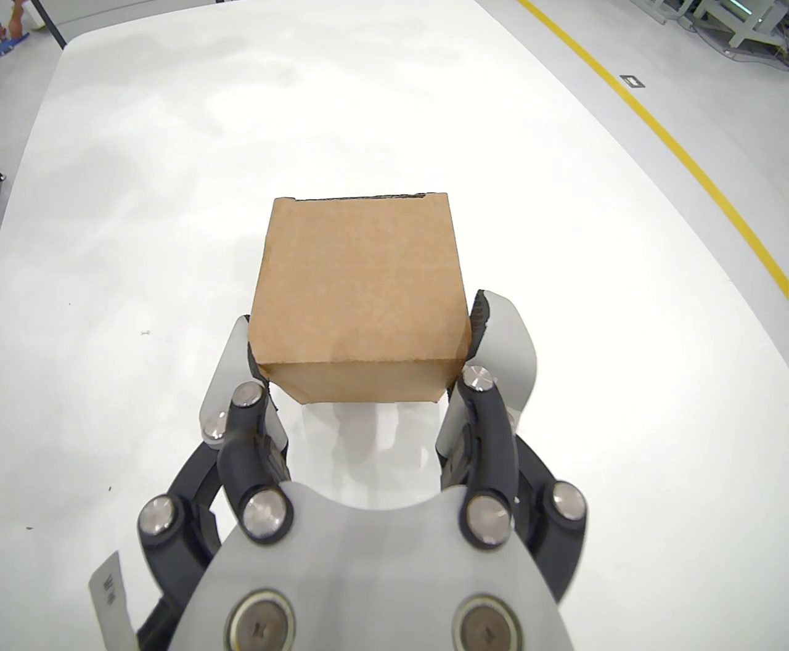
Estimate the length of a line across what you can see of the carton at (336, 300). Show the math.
Physical span ≈ 7.8 cm
Endpoints: (253, 303), (465, 296)
Span in pixels = √((465 − 253)² + (303 − 296)²) = 212 px
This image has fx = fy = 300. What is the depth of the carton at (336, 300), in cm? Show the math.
Depth = focal length × physical span / span in pixels = 300 × 7.8 / 212 = 11.0 cm
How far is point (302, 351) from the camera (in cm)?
10.1
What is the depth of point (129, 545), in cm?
14.9
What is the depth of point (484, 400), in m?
0.077
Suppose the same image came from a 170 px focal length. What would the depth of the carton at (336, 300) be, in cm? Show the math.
Depth = focal length × physical span / span in pixels = 170 × 7.8 / 212 = 6.3 cm
